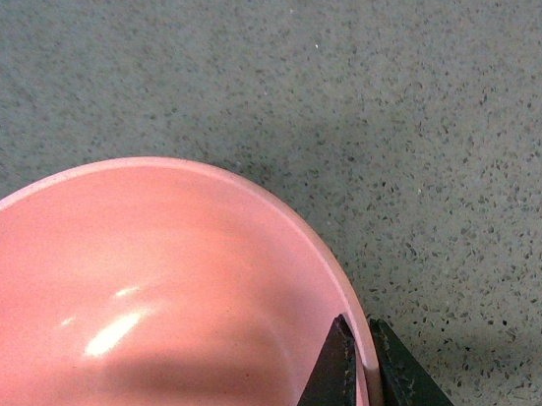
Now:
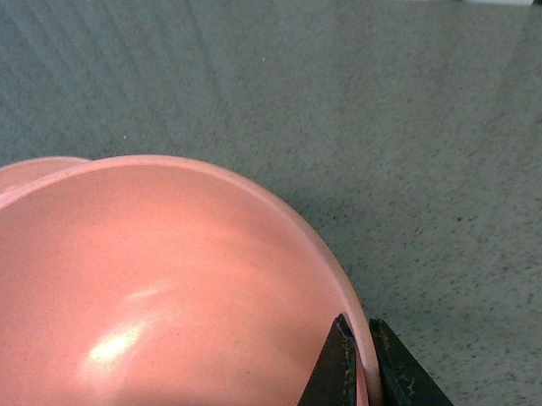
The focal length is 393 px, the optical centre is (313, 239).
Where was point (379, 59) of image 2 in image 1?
out of view
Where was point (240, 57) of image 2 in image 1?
out of view
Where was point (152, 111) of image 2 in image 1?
out of view
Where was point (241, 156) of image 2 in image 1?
out of view
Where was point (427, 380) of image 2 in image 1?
on the gripper
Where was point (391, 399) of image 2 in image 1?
on the gripper
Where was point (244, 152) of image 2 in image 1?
out of view
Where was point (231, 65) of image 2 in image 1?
out of view
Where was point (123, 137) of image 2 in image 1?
out of view
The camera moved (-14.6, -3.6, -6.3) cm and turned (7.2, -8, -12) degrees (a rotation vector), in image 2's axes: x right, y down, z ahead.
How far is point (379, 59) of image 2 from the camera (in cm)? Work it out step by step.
In image 1: out of view, so can't triangulate
Depth ≈ 38.7 cm
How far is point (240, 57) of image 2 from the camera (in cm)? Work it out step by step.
In image 1: out of view, so can't triangulate
Depth ≈ 41.4 cm
